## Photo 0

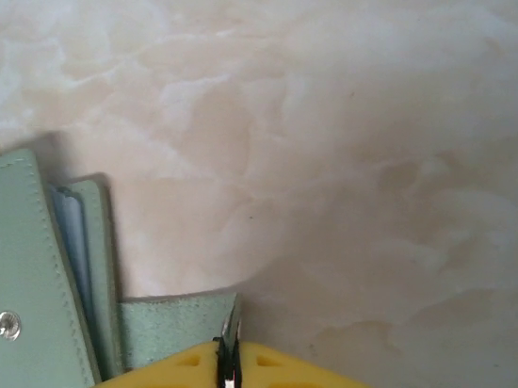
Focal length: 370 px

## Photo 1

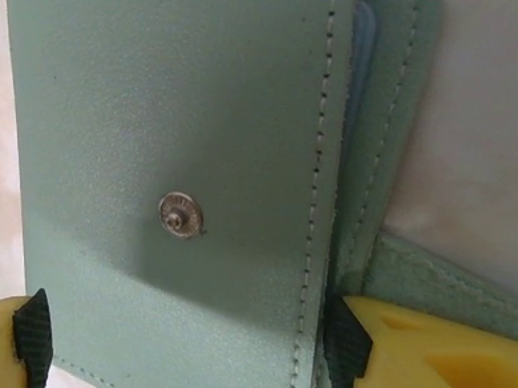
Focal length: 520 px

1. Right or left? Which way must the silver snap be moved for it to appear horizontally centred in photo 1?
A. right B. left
A
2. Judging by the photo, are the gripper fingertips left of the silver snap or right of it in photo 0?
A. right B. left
A
